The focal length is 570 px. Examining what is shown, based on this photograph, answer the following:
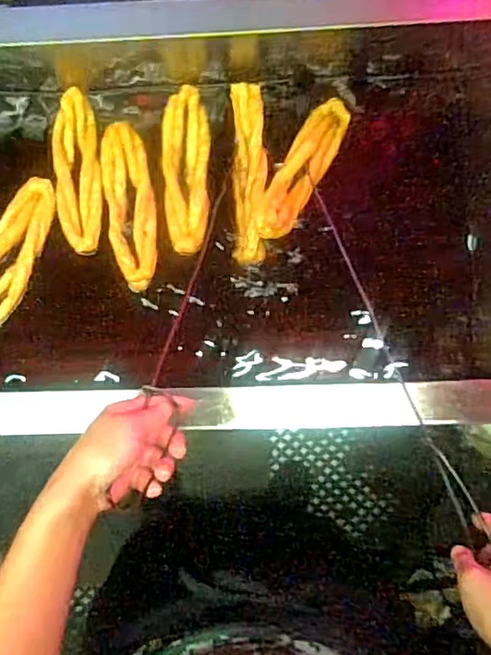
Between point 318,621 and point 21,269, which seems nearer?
point 318,621

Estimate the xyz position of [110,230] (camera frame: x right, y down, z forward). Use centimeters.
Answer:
(-19.0, -13.4, 77.9)

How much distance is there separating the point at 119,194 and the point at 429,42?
1.474 feet

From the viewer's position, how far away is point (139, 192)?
78.3 cm

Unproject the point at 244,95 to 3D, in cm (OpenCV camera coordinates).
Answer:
(-0.6, -31.2, 78.0)

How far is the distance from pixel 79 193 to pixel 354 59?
1.369 ft

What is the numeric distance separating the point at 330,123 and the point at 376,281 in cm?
22.4

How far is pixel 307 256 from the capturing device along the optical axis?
0.81 m

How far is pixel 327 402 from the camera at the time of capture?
29.18 inches

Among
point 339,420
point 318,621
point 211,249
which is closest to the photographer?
point 318,621

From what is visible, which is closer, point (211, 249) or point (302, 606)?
point (302, 606)

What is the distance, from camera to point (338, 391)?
2.463ft

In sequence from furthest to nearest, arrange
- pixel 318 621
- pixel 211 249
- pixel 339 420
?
pixel 211 249
pixel 339 420
pixel 318 621

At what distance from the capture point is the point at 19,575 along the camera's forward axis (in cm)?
40.0

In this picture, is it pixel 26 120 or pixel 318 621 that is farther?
pixel 26 120

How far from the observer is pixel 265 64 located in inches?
32.08

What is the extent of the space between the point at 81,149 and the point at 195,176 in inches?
6.35

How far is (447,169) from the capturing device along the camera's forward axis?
776 mm

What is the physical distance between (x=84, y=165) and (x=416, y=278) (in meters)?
0.47

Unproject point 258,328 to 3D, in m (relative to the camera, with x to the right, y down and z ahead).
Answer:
(0.014, 0.001, 0.798)

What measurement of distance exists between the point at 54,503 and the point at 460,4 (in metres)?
0.76

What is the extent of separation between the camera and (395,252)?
0.81 meters

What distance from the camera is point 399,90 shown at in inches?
32.00
